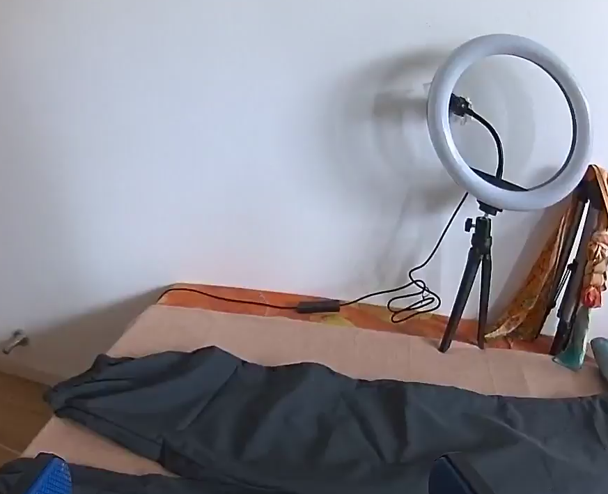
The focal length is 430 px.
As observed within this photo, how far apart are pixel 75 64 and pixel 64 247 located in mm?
394

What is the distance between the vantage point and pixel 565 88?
1.669 ft

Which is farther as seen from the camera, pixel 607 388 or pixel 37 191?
pixel 37 191

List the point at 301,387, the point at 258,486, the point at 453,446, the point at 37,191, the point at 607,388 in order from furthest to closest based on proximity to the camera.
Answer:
the point at 37,191
the point at 607,388
the point at 301,387
the point at 453,446
the point at 258,486

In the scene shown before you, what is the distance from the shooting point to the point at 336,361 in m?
0.593

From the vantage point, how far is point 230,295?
76.3cm

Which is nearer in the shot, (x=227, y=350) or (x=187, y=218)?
(x=227, y=350)

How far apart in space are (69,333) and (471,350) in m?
0.873

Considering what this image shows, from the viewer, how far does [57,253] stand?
2.741 ft

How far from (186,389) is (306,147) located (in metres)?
0.424

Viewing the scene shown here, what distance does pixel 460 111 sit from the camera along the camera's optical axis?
1.964 ft

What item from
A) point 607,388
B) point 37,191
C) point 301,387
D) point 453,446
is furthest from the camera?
point 37,191

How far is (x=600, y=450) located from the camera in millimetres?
409

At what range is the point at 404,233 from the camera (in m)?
0.719

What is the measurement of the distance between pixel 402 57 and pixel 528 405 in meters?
0.542

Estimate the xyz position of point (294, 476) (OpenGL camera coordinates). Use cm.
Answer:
(-0.6, -22.5, -38.3)

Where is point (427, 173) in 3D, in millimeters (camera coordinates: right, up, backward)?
(203, 124, -680)

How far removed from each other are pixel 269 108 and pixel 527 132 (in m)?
0.425

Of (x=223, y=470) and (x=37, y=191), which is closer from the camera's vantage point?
(x=223, y=470)

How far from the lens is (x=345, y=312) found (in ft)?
2.385

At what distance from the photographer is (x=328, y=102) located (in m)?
0.665

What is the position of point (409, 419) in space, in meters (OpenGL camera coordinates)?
(0.128, -0.196, -0.465)

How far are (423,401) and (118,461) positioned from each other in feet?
1.208
